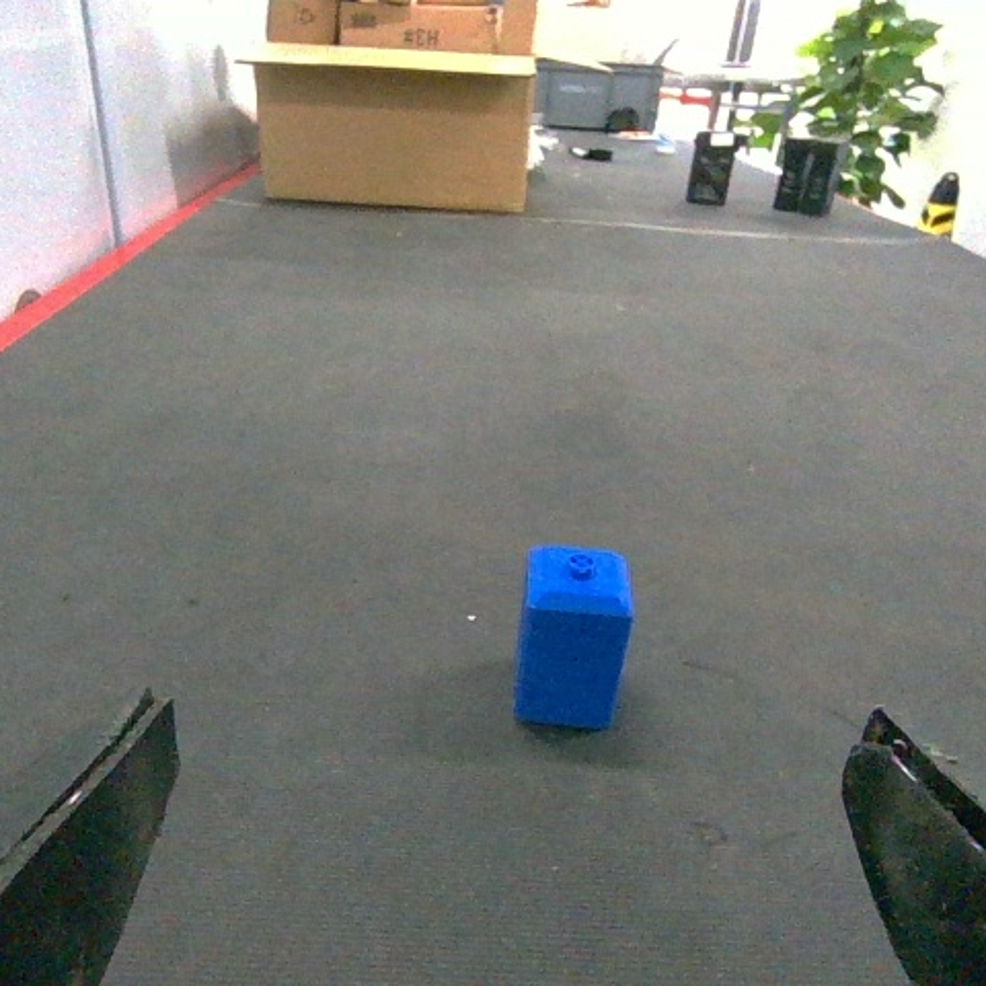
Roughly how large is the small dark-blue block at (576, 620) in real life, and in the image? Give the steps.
Actual span ≈ 8.1 cm
Edge pixels: (564, 724), (585, 548)
Apparent span = sqrt((585 - 564)^2 + (724 - 548)^2) = 177 px
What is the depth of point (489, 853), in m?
0.321
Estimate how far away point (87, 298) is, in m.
0.915
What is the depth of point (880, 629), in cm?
45.2
